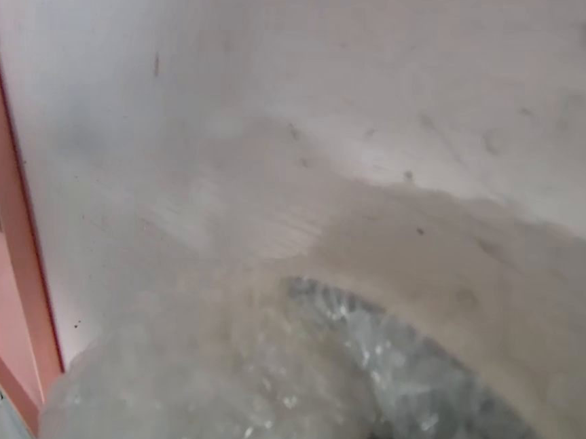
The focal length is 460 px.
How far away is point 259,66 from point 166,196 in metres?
0.073

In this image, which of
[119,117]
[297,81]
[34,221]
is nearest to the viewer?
[297,81]

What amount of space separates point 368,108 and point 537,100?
0.114 feet

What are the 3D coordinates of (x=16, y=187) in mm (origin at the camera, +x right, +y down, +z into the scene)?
(-171, -20, 338)

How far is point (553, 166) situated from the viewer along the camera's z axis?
0.209 ft

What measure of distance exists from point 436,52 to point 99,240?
8.17 inches

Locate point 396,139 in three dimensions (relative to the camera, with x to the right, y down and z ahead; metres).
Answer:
(0.020, -0.015, 0.086)

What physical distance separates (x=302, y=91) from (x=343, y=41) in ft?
0.054

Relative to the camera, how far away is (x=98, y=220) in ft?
0.782

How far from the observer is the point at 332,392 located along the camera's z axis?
0.315 ft

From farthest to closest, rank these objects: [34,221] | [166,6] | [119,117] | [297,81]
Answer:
[34,221]
[119,117]
[166,6]
[297,81]

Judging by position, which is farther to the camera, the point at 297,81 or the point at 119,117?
the point at 119,117

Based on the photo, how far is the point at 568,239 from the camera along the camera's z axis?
0.065 m

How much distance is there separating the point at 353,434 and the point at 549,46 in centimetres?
7.5

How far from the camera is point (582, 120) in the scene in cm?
5.9

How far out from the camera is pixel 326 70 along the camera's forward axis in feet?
0.317

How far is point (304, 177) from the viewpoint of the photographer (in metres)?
0.111

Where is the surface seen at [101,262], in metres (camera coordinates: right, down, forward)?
(-0.090, 0.019, 0.251)

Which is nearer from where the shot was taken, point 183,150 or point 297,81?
point 297,81

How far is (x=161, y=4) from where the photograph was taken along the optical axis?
0.146 metres

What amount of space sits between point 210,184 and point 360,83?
0.070 metres

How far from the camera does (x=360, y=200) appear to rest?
0.098m

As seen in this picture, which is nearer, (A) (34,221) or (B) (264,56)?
(B) (264,56)
